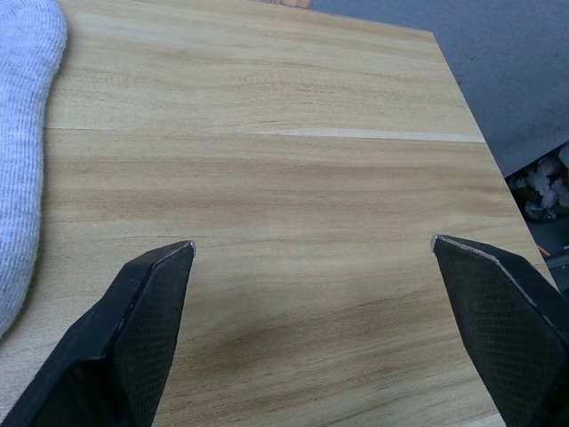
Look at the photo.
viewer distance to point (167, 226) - 14.0 centimeters
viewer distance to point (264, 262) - 14.4 centimeters
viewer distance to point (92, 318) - 6.3 centimeters
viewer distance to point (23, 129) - 13.1 centimeters
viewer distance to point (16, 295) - 10.7 centimeters
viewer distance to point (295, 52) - 20.7 centimeters
